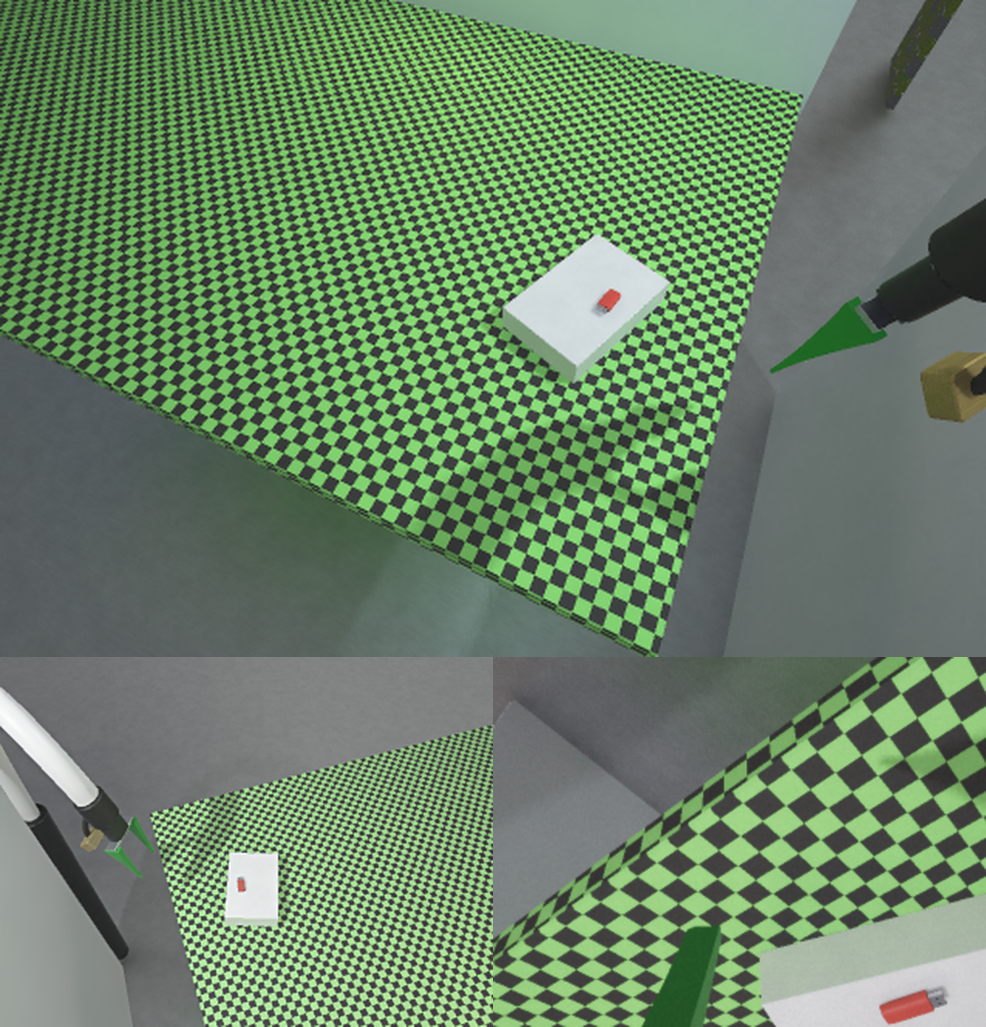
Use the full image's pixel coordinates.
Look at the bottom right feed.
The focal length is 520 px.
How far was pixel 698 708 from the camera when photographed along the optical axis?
4.099 feet

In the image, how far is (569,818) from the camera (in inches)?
46.27

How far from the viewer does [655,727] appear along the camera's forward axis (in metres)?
1.28

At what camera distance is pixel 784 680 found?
3.934ft

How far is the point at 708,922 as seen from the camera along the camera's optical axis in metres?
0.32

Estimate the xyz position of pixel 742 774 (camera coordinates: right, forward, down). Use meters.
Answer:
(0.003, 0.262, -0.034)

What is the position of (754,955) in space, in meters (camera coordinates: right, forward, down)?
(0.011, 0.342, 0.075)

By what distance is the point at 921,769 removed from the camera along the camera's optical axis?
0.807 feet

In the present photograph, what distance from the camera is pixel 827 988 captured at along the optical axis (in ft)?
0.99

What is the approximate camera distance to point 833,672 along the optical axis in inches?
46.59
